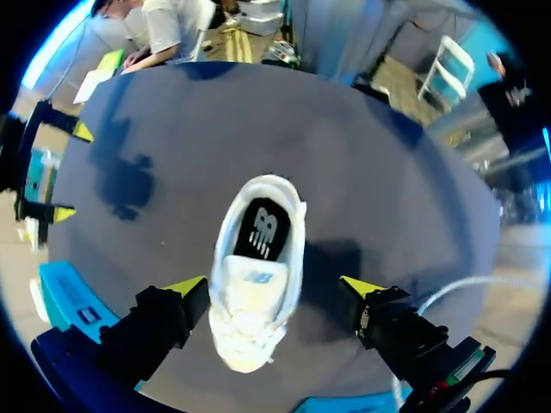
What depth would a depth sensor at the camera report for the point at (344, 61)? Give it in millimetres. No need to be exact. Format: JSON -> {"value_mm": 440}
Is the gap between the camera and the point at (208, 94) smaller than 700 mm? Format: JSON -> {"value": true}
The point at (293, 108) vs the point at (401, 108), which is nearer the lens? Format: JSON -> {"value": "point at (293, 108)"}
So how far away from us is the point at (208, 239) in this picture? Give it in millimetres. No need to be exact. Format: JSON -> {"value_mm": 266}
Does the point at (285, 119) lie beyond 100 mm of the camera? Format: JSON -> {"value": true}
